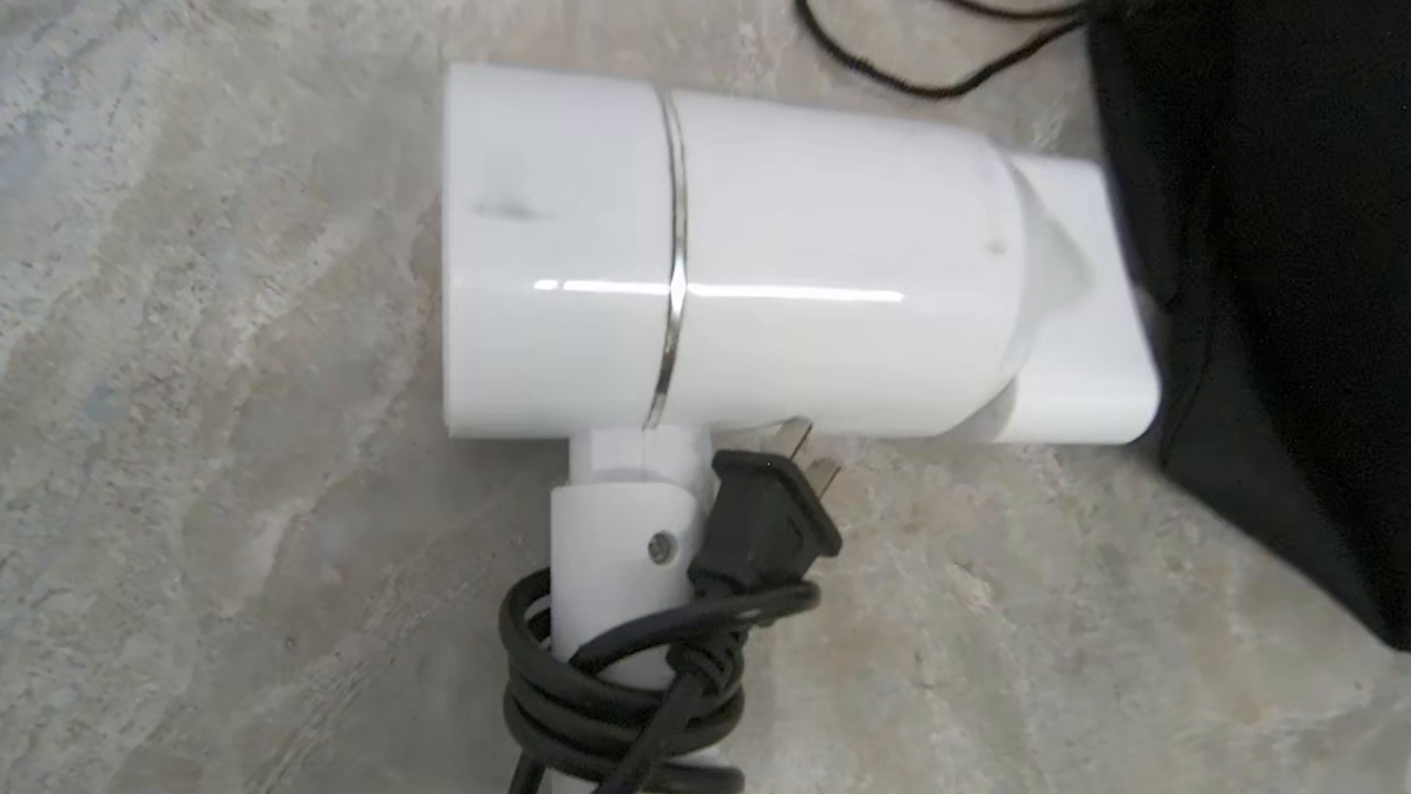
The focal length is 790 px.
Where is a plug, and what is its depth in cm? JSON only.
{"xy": [770, 529], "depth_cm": 14.2}
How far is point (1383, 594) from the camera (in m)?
0.223
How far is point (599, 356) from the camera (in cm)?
13.7
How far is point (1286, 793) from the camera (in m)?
0.215
